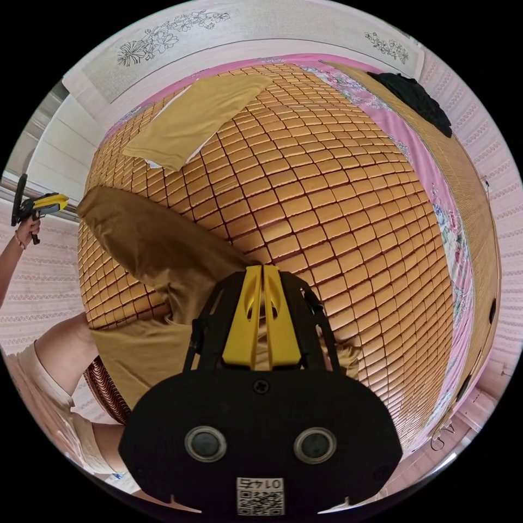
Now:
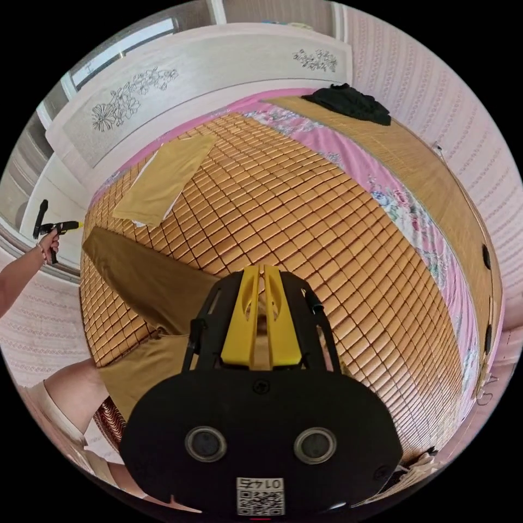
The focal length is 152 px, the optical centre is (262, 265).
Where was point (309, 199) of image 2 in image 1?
[378, 187]
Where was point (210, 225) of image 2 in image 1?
[251, 182]
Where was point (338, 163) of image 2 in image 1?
[407, 157]
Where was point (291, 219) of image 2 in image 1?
[356, 204]
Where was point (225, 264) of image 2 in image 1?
[266, 241]
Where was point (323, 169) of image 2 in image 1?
[395, 157]
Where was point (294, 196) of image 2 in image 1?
[363, 177]
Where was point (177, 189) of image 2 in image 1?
[211, 128]
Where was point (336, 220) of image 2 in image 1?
[400, 223]
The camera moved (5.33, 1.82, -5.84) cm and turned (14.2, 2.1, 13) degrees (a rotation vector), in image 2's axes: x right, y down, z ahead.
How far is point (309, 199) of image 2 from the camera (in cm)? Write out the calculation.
Same point in image 1: (378, 187)
Lens distortion: too large to triangulate
Depth: about 26.6 cm
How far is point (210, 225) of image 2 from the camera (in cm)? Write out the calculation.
Same point in image 1: (251, 182)
Lens distortion: too large to triangulate
Depth: about 25.9 cm
